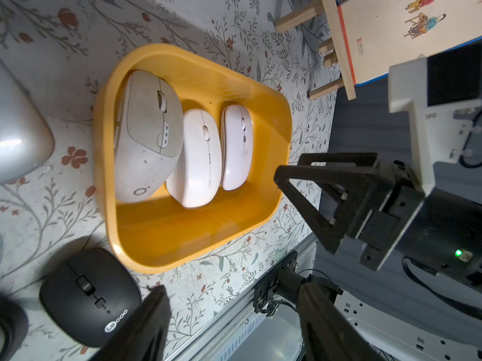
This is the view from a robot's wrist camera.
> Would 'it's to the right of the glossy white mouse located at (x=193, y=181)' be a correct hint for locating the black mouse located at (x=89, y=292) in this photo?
no
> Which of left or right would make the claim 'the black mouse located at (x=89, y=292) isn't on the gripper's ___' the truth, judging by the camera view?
right
